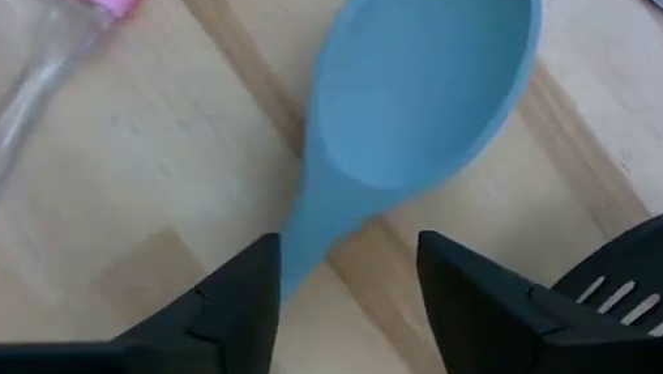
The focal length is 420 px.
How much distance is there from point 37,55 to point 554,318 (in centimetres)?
14.8

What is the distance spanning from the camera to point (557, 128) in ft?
0.468

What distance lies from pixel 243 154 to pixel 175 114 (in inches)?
0.94

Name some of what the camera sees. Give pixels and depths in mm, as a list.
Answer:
- black slotted turner (646, 289): 117 mm

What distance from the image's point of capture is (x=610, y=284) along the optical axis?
0.383 feet

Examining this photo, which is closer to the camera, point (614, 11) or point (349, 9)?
point (349, 9)

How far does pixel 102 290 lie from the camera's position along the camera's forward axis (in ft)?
0.405

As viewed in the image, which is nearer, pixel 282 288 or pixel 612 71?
pixel 282 288

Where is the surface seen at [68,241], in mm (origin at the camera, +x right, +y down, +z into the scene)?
(-78, 16, 123)

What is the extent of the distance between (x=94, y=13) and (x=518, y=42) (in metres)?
0.125

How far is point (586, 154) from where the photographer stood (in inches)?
5.65

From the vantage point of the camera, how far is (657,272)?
0.117 meters

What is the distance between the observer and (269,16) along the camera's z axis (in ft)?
0.434

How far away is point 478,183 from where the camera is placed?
0.139 m

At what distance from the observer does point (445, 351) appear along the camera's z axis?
93 mm

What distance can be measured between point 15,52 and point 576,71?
0.179m

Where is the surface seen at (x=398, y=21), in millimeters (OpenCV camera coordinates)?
(19, -46, 118)

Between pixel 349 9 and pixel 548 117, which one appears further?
pixel 548 117
